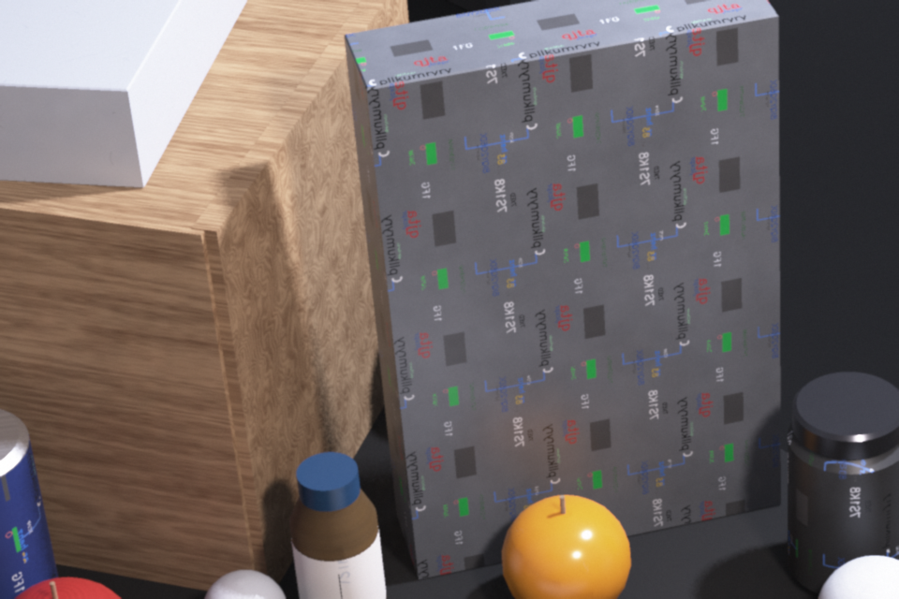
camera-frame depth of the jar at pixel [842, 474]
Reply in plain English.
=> The distance between the lens and the jar at pixel [842, 474] is 1.29 m.
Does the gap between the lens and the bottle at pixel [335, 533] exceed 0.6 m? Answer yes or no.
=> Yes
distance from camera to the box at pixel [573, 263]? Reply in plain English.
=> From the viewpoint of this photo, the box at pixel [573, 263] is 1.29 m away.
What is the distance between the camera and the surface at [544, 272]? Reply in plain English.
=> The camera depth at the surface at [544, 272] is 1.29 m.
